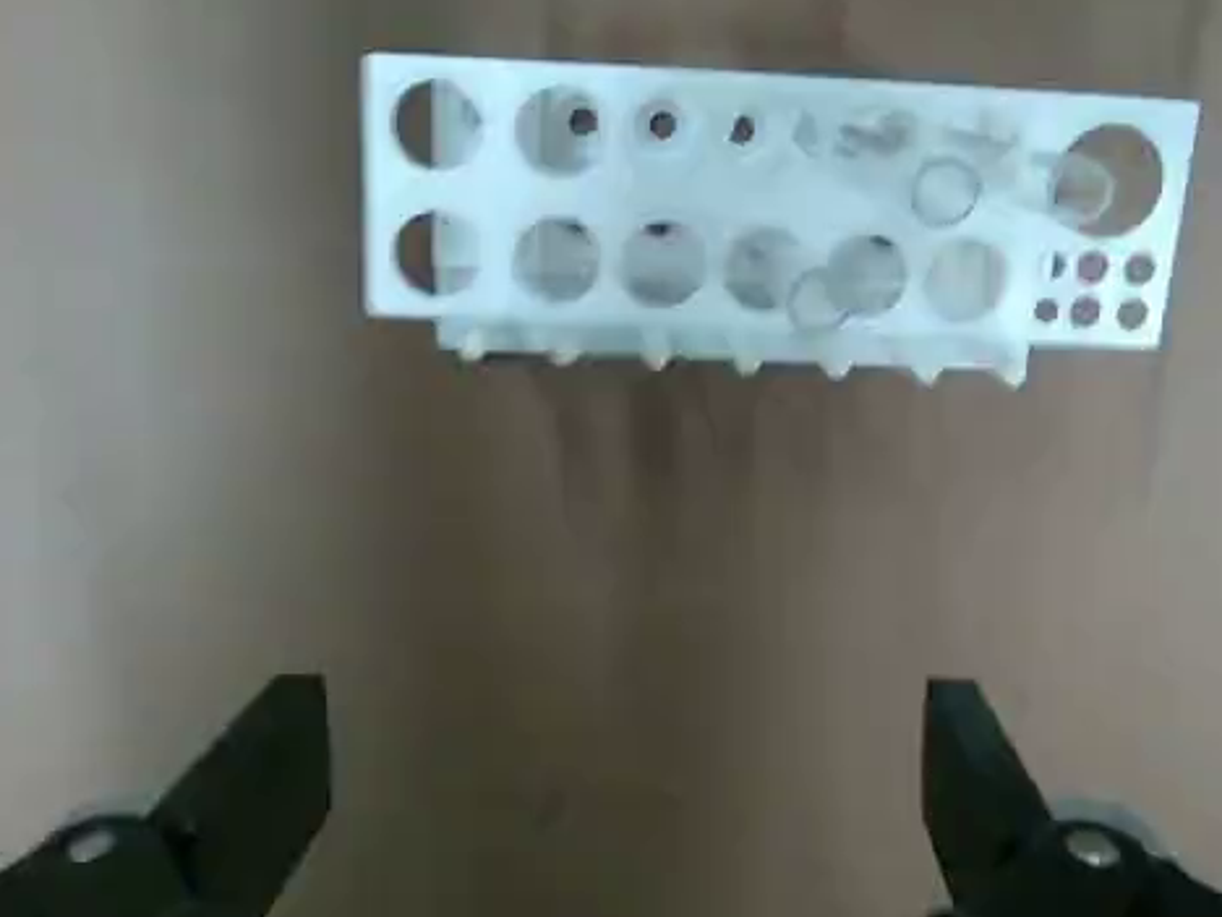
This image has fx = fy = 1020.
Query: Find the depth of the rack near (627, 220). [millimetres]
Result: 271 mm
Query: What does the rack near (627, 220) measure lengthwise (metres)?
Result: 0.223 m
